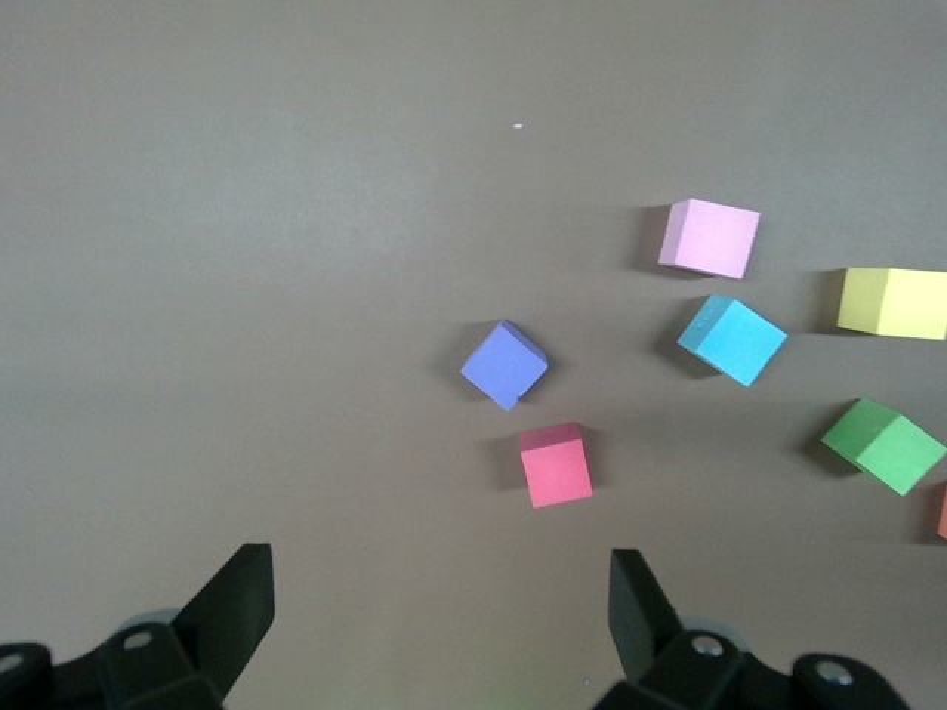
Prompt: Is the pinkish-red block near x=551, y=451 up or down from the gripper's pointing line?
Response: Move the gripper down.

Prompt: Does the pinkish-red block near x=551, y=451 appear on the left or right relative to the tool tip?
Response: It's right for the pinkish-red block near x=551, y=451.

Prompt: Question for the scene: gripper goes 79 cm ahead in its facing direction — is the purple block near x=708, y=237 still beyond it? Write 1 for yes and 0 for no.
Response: 0

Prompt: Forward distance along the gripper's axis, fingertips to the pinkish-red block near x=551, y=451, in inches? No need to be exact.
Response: 15 in in the pointing direction.

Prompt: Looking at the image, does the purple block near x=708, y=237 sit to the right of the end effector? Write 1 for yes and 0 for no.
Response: 1

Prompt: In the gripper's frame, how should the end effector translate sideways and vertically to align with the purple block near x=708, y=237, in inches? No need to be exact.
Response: Shift 8 in to the right and 6 in up.

